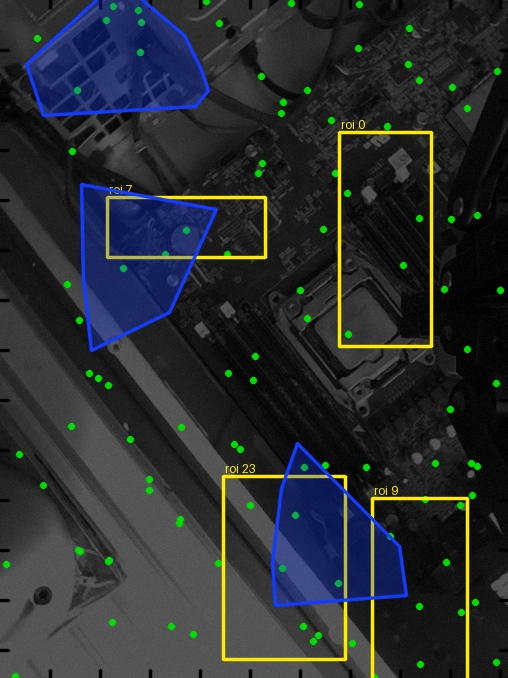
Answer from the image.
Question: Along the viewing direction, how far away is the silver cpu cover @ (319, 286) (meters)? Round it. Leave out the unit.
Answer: 0.27

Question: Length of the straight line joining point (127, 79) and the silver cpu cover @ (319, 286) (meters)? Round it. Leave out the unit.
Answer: 0.17

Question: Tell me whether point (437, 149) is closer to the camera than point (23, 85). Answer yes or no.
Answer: No

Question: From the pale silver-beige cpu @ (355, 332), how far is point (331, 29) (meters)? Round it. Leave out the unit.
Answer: 0.21

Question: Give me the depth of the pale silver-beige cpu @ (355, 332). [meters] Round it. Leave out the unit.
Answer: 0.27

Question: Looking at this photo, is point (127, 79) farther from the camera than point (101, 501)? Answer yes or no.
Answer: No

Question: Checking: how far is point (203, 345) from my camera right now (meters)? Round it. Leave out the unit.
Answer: 0.28

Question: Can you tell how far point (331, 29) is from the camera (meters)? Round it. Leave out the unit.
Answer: 0.29

